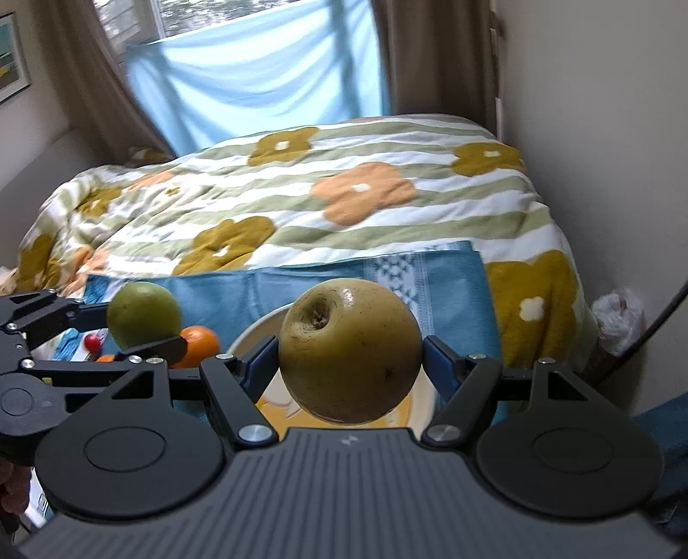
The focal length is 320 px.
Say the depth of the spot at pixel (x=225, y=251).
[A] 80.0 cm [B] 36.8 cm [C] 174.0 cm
[A]
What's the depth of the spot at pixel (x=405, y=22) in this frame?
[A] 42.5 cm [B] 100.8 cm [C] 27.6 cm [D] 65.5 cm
[B]
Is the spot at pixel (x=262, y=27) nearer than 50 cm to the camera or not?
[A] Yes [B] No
[B]
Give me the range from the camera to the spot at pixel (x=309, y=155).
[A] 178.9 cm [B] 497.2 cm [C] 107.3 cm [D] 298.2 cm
[C]
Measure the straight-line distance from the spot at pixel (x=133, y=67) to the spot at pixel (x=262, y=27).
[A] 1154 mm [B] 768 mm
[B]
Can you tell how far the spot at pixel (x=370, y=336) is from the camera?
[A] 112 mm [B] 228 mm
[A]
